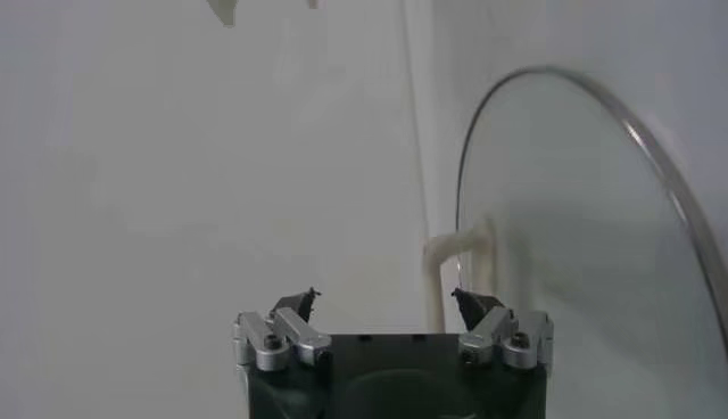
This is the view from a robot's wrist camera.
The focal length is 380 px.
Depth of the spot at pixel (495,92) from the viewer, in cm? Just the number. 28.9
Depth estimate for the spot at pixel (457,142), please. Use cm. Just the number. 39.2
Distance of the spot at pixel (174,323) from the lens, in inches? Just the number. 21.7
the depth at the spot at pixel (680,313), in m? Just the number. 0.148
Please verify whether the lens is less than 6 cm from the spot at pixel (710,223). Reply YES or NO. NO.
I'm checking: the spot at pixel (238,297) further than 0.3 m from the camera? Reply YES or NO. YES.
